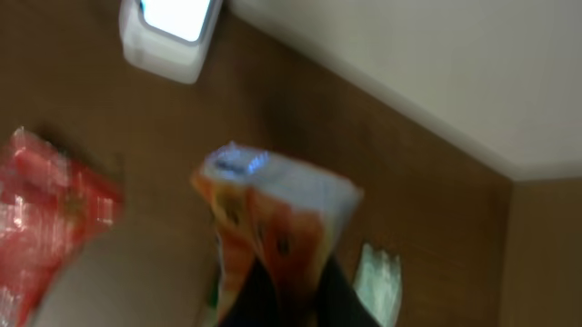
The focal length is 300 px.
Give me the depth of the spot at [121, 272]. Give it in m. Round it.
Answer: 0.34m
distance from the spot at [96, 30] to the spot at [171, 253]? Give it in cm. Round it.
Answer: 29cm
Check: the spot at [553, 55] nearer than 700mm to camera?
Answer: yes
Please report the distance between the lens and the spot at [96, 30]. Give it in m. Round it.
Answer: 0.36m
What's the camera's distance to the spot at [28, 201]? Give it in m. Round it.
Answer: 0.29m
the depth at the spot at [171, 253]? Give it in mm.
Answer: 369mm
